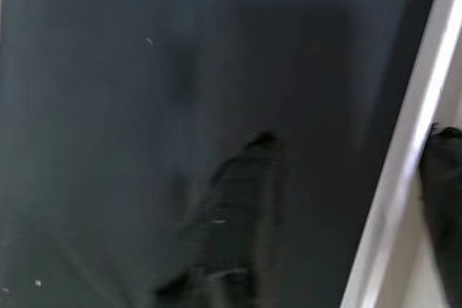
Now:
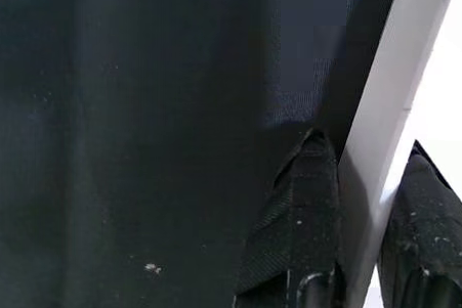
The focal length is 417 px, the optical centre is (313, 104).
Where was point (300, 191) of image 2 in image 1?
on the gripper
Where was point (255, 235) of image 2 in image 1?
on the gripper
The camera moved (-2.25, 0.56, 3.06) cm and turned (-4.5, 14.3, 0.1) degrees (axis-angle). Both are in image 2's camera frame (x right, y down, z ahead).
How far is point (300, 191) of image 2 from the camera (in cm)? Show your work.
Match in image 1: it moves with the camera, so can't triangulate
Depth ≈ 7.2 cm
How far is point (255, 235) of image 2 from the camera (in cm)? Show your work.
Match in image 1: it moves with the camera, so can't triangulate
Depth ≈ 6.6 cm
